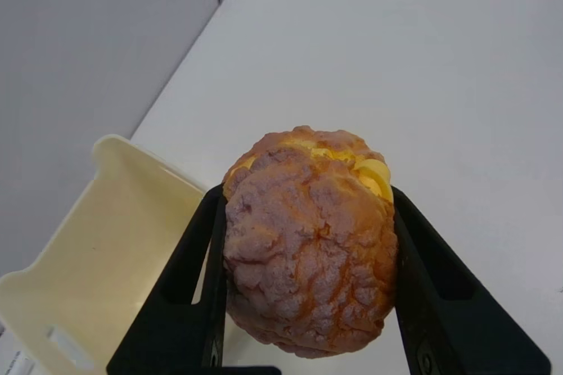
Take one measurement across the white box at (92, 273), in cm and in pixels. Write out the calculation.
True size ≈ 12.9 cm
Endpoints: (41, 364), (158, 158)
Size in pixels = √((158 − 41)² + (364 − 158)²) = 237 px
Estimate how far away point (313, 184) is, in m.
0.105
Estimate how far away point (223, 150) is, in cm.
33.9
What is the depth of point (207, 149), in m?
0.345
